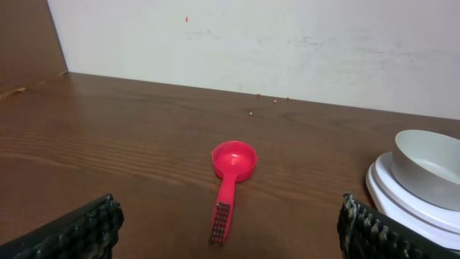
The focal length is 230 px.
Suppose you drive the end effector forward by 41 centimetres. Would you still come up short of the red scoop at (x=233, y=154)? No.
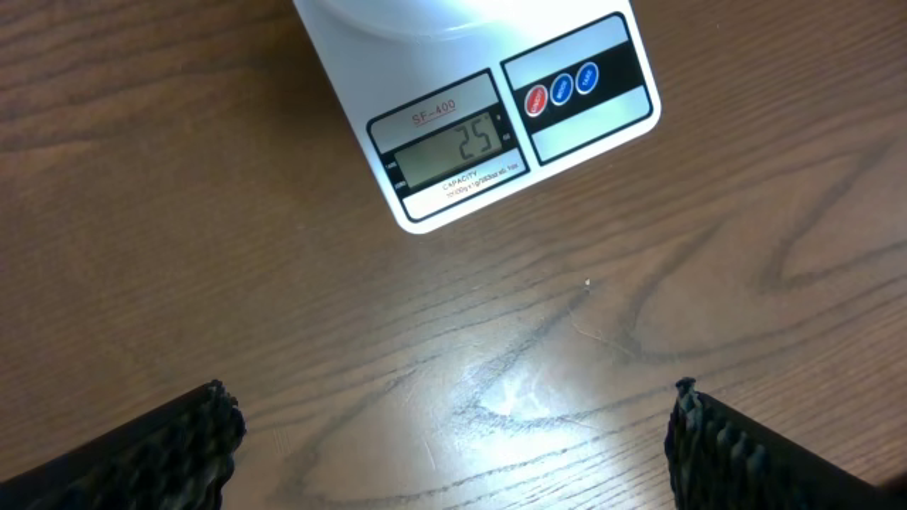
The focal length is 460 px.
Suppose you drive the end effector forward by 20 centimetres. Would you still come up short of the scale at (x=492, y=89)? No.
